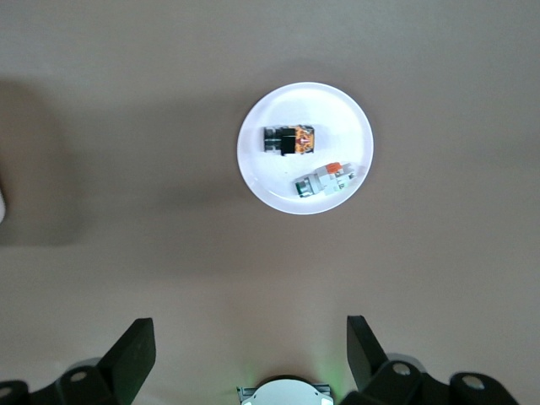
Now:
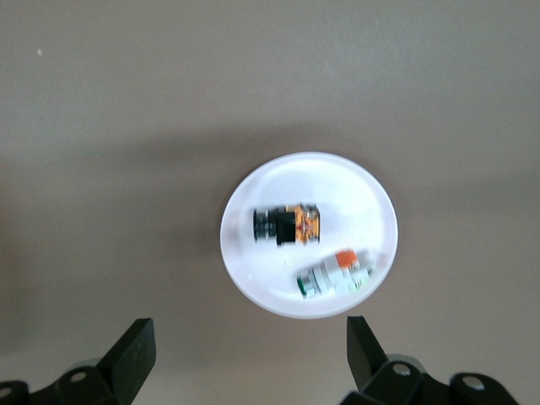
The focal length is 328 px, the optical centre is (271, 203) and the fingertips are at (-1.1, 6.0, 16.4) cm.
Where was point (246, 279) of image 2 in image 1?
[256, 184]
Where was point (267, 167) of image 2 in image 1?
[275, 94]
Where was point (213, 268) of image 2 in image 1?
[230, 175]
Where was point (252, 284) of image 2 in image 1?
[261, 187]
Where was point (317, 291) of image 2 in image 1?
[311, 193]
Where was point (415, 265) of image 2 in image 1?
[386, 176]
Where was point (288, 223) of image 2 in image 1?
[290, 138]
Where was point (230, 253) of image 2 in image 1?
[245, 163]
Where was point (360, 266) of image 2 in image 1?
[344, 172]
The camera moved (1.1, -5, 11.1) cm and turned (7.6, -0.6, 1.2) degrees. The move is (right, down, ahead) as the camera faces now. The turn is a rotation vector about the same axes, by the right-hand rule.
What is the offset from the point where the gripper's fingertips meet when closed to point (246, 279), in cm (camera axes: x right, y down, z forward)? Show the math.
In image 1: (256, 184)
Lens distortion: small
With the camera's turn undone = (256, 184) rotated by (-7.6, 0.6, -1.2) degrees = (259, 228)
Parallax in y = 228 - 279 = -51 px
Pixels from centre = 228 - 203 = 25 px
Depth = (focal length × move down - pixels from centre × move ahead) / parallax = (328 × (-5) - 25 × 11.1) / (-51) = (-1640 - 277.5) / (-51) = -1917.5 / (-51) = 37.6 cm
Right of the camera = (x - centre x) × depth / focal length = (246 - 271) × 37.6 / 328 = -2.9 cm
Down from the camera = (y - centre y) × depth / focal length = (279 - 203) × 37.6 / 328 = 8.7 cm
From the fingertips = (right, down, depth) - fingertips = (-2.9, 8.7, 37.6) - (-1.1, 6.0, 16.4) = (-1.8, 2.7, 21.2) cm
Between the fingers? no
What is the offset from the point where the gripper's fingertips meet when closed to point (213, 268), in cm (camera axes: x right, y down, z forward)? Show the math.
In image 1: (230, 175)
Lens distortion: small
With the camera's turn undone = (230, 175) rotated by (-7.6, 0.6, -1.2) degrees = (233, 219)
Parallax in y = 219 - 268 = -49 px
Pixels from centre = 219 - 203 = 16 px
Depth = (focal length × move down - pixels from centre × move ahead) / parallax = (328 × (-5) - 16 × 11.1) / (-49) = (-1640 - 177.6) / (-49) = -1817.6 / (-49) = 37.1 cm
Right of the camera = (x - centre x) × depth / focal length = (213 - 271) × 37.1 / 328 = -6.6 cm
Down from the camera = (y - centre y) × depth / focal length = (268 - 203) × 37.1 / 328 = 7.4 cm
From the fingertips = (right, down, depth) - fingertips = (-6.6, 7.4, 37.1) - (-1.1, 6.0, 16.4) = (-5.5, 1.4, 20.7) cm
Between the fingers? no
